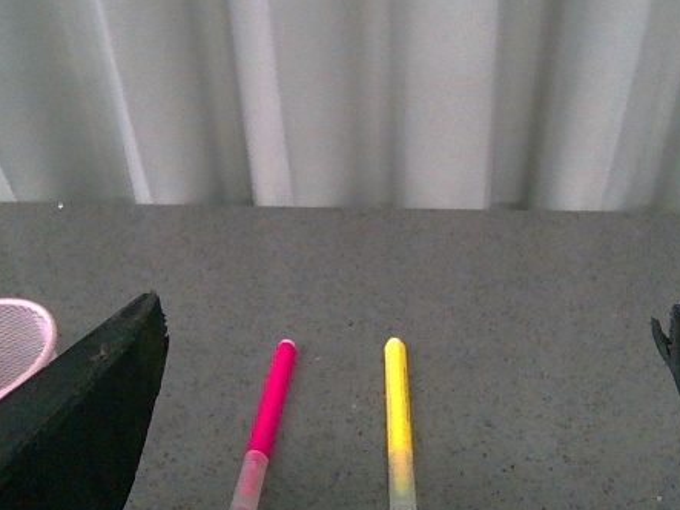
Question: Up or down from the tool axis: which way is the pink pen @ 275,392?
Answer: down

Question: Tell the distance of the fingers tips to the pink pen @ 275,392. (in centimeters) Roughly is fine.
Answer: 35cm

